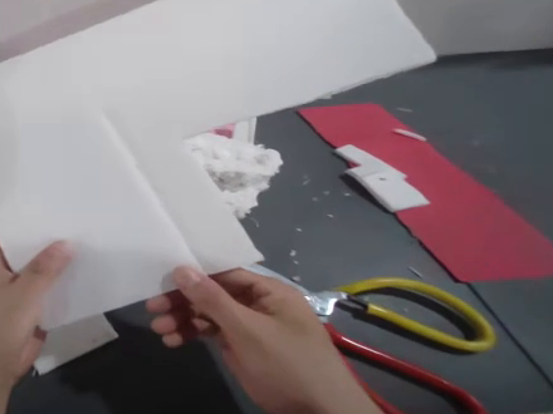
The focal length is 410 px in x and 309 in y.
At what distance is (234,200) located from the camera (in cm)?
45.3

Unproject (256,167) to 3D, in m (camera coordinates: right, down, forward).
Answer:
(-0.016, -0.052, 0.463)

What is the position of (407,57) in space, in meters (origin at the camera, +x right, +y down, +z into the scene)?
(0.083, -0.132, 0.324)

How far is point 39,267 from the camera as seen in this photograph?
0.778 ft

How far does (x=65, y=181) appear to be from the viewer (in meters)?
0.25

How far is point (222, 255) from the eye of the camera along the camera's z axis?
29.6 cm

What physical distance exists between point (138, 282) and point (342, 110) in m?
0.45

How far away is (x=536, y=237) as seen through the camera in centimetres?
54.8

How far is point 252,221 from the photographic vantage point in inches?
18.09

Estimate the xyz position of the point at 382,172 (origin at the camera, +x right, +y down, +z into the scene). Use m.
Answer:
(0.101, -0.052, 0.536)

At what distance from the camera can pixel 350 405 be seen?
0.29 metres

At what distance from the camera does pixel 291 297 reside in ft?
0.99

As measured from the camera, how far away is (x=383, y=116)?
24.47 inches
